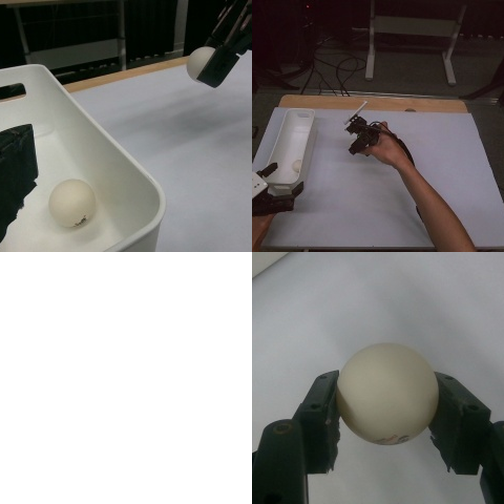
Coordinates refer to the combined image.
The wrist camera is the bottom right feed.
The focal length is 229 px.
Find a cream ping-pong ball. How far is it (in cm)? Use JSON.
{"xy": [387, 394], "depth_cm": 7.8}
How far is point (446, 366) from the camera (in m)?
0.197
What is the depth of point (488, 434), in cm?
7.0
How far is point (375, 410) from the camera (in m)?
0.080
